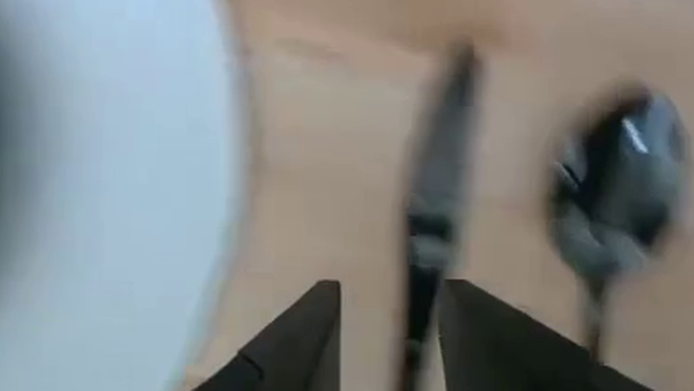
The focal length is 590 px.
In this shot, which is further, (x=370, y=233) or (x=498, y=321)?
(x=370, y=233)

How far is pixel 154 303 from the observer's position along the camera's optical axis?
215mm

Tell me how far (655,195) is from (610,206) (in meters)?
0.02

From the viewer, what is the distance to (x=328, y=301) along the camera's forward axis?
94mm

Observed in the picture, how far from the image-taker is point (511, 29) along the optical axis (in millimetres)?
223

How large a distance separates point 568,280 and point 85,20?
206 mm

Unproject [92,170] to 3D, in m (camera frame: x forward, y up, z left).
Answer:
(0.218, 0.009, 0.096)

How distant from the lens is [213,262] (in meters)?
0.22

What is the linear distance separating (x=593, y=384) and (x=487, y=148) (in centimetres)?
16.0

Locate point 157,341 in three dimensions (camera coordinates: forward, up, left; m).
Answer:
(0.214, -0.054, 0.070)

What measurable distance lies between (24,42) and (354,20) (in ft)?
0.41

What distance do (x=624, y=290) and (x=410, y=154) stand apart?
9.3 cm

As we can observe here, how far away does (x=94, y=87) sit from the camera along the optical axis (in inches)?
8.65

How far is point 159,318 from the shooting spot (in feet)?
0.70

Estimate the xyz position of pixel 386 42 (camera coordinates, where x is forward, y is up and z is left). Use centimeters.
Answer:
(22.3, 5.8, -1.5)

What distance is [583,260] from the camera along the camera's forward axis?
0.708 ft

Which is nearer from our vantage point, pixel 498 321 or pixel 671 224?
pixel 498 321

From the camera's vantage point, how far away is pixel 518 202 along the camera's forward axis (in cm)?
21.8

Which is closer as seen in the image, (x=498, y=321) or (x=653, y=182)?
(x=498, y=321)

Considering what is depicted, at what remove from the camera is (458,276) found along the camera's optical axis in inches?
8.51
